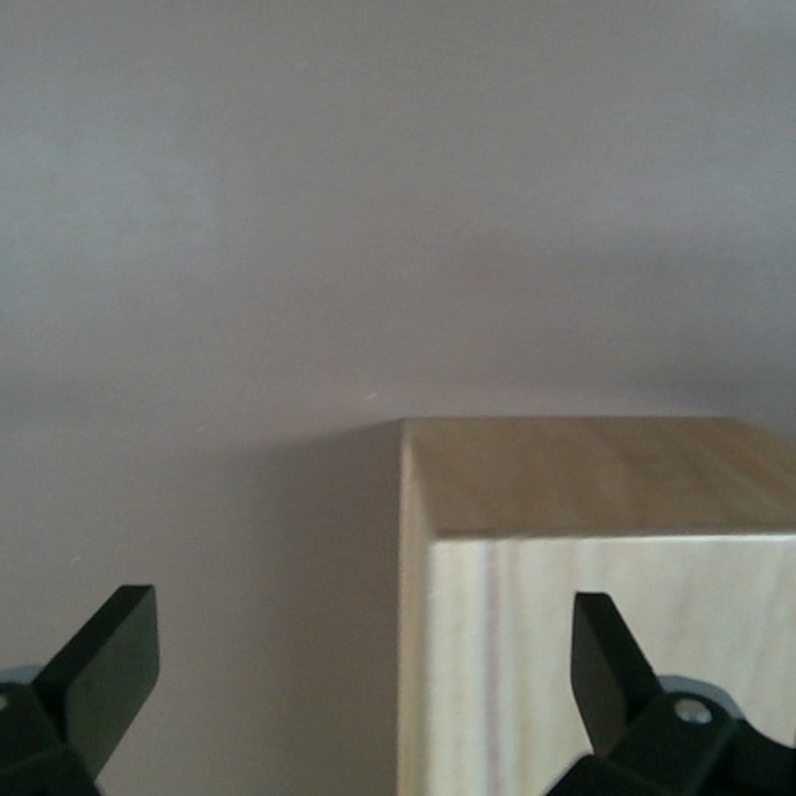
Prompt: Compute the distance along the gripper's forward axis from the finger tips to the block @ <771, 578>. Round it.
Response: 17 cm.

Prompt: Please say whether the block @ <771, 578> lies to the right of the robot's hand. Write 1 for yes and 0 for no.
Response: 1

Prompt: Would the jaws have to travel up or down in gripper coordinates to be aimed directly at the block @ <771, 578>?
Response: Down.

